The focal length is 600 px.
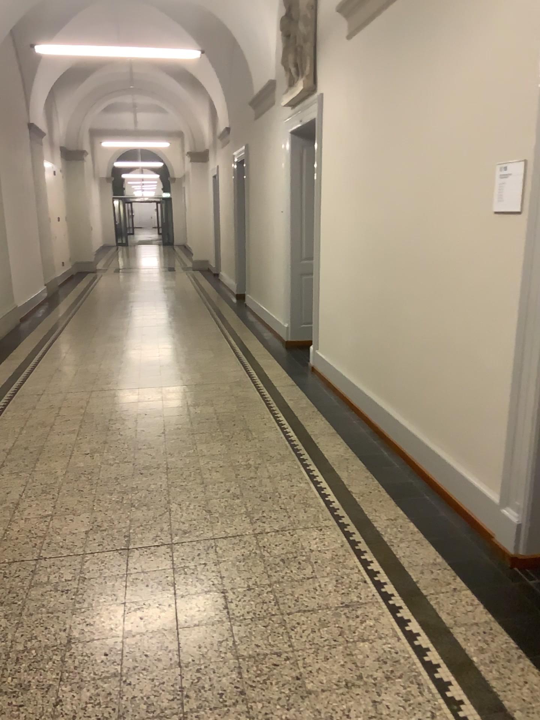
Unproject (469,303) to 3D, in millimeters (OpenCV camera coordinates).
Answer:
(998, -240, 2959)

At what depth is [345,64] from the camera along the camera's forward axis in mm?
4523

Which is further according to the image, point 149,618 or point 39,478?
point 39,478

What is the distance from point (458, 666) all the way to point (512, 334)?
1.33 m

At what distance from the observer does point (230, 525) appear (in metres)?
2.98

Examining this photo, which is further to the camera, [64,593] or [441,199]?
[441,199]

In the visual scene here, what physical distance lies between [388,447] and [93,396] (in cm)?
251

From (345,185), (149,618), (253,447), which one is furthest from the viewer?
(345,185)

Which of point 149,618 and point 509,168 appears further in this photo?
point 509,168

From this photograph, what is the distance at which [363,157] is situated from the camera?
4.30m

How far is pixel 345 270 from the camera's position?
478cm

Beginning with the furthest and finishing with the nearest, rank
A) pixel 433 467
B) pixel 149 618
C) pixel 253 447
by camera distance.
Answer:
1. pixel 253 447
2. pixel 433 467
3. pixel 149 618

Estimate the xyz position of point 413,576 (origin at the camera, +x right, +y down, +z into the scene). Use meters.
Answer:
(0.62, 0.96, 2.55)

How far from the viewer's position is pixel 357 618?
2291 mm

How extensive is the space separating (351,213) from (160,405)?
83.9 inches

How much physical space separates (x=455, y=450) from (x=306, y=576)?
1162mm

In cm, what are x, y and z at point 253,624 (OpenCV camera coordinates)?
(-6, 103, 226)

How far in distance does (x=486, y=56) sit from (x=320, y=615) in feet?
8.30

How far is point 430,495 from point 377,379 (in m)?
1.23

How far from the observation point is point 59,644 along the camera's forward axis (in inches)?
85.3

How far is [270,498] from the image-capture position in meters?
3.28

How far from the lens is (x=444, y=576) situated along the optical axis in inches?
100.0

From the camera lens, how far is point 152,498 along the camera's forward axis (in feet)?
10.7
